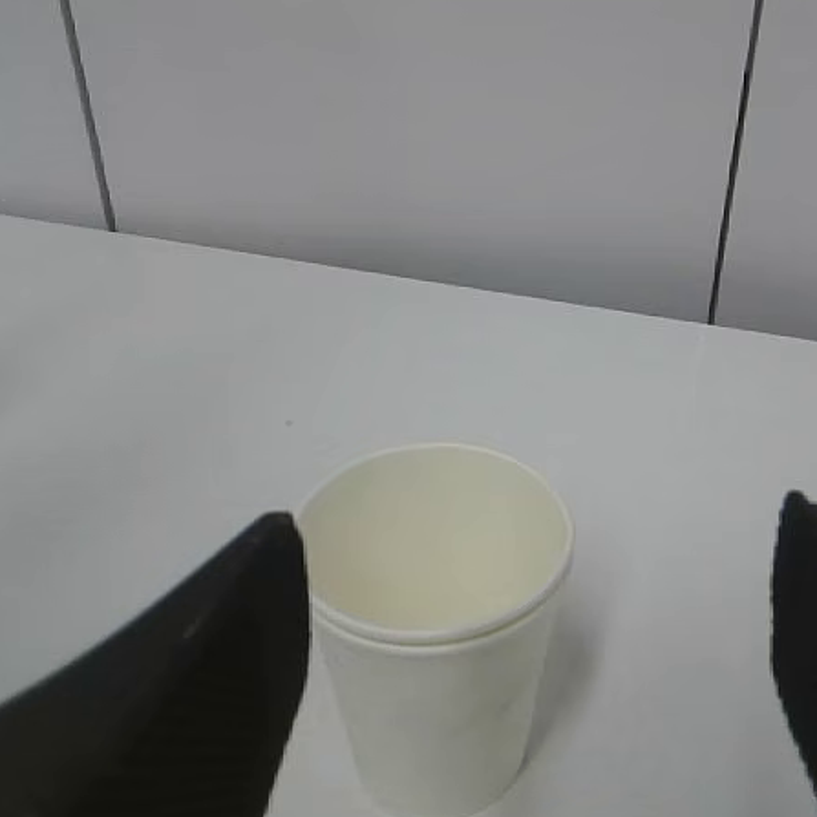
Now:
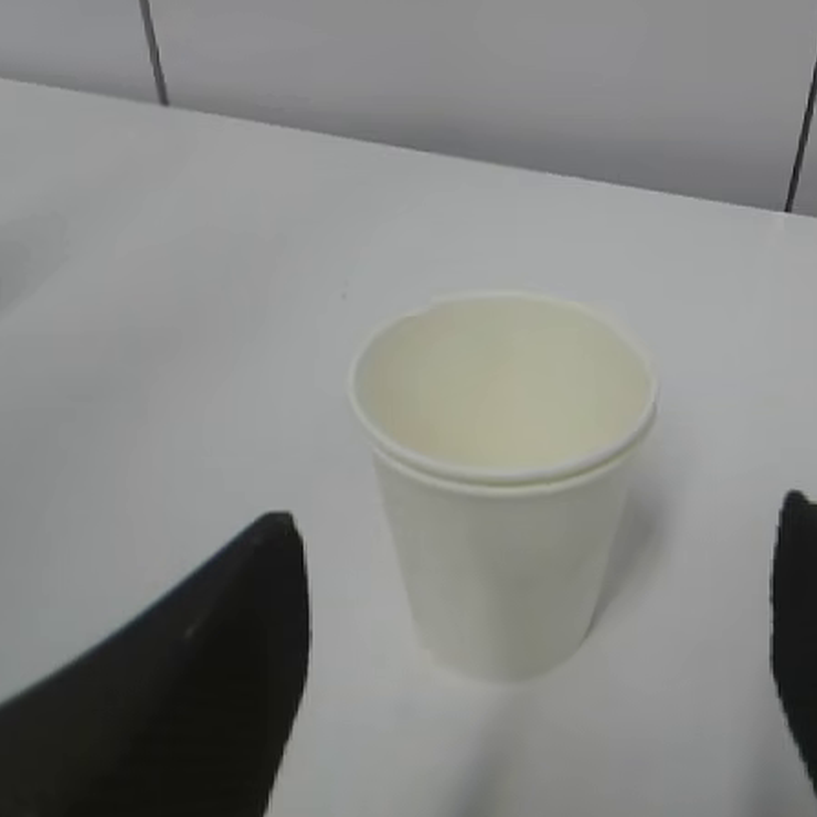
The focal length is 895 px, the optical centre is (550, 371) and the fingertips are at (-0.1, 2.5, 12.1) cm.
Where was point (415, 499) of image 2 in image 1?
[358, 662]
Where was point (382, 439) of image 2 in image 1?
[326, 609]
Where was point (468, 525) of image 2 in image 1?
[407, 681]
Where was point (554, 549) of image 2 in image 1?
[486, 696]
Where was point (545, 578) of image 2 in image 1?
[479, 723]
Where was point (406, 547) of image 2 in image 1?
[351, 702]
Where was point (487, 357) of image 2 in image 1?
[422, 507]
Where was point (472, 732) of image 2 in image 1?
out of view
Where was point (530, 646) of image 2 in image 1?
[468, 783]
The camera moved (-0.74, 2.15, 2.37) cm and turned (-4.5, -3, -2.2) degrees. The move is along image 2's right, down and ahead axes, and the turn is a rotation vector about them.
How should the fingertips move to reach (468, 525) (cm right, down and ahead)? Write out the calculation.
Match in image 1: (407, 681)
Lens distortion: small
With the camera's turn undone = (407, 681) rotated by (4.5, 3, 2.2) degrees = (447, 598)
Shift in y = 598 - 525 = 73 px
Pixels from centre = 598 - 371 = 227 px
Depth = (focal length · move down - pixels from centre · move ahead) / shift = (895 · 2.15 - 227 · 2.37) / 73 = (1924.25 - 537.99) / 73 = 1386.26 / 73 = 19.0 cm
Right of the camera = (x - centre x) · depth / focal length = (468 - 550) · 19.0 / 895 = -1.7 cm
Down from the camera = (y - centre y) · depth / focal length = (525 - 371) · 19.0 / 895 = 3.3 cm
From the fingertips = (right, down, depth) - fingertips = (-1.7, 3.3, 19.0) - (-0.1, 2.5, 12.1) = (-1.6, 0.8, 6.9) cm
Would closing now pinch that exact spot? no
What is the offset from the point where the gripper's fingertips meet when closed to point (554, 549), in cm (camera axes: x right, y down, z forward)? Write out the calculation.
Match in image 1: (486, 696)
Lens distortion: small
With the camera's turn undone = (486, 696) rotated by (4.5, 3, 2.2) degrees = (523, 616)
Shift in y = 616 - 549 = 67 px
Pixels from centre = 616 - 371 = 245 px
Depth = (focal length · move down - pixels from centre · move ahead) / shift = (895 · 2.15 - 245 · 2.37) / 67 = (1924.25 - 580.65) / 67 = 1343.6 / 67 = 20.1 cm
Right of the camera = (x - centre x) · depth / focal length = (554 - 550) · 20.1 / 895 = 0.1 cm
Down from the camera = (y - centre y) · depth / focal length = (549 - 371) · 20.1 / 895 = 4.0 cm
From the fingertips = (right, down, depth) - fingertips = (0.1, 4.0, 20.1) - (-0.1, 2.5, 12.1) = (0.2, 1.5, 8.0) cm
Would closing now pinch that exact spot? no
